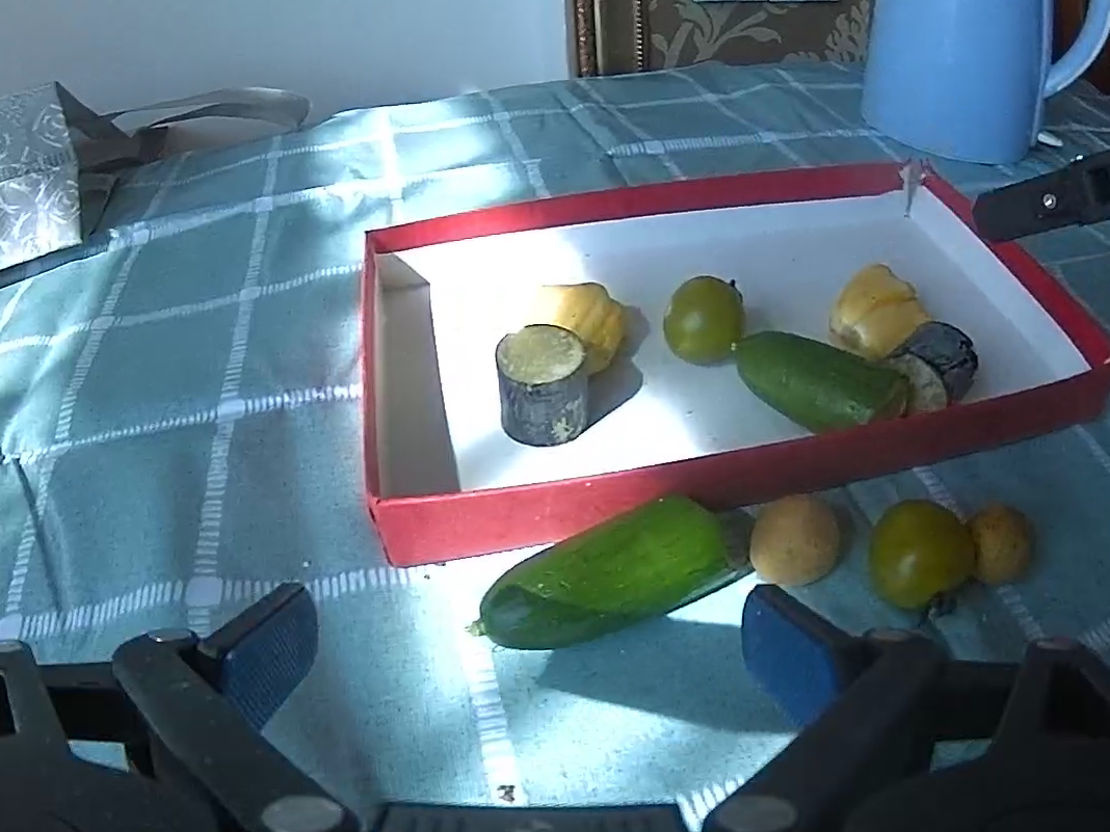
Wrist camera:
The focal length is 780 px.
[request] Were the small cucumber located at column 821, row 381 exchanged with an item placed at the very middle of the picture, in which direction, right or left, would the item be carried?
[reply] right
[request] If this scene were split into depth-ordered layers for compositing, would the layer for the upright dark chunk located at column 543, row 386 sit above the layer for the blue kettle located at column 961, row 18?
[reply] yes
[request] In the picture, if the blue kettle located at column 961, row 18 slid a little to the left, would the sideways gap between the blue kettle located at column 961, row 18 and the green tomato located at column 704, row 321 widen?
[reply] no
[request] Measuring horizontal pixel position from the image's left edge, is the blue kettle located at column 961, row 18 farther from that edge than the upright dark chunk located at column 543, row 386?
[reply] yes
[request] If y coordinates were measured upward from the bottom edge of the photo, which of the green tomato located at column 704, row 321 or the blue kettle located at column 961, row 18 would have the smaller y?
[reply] the green tomato
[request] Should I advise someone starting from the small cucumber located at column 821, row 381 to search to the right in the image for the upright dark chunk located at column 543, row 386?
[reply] no
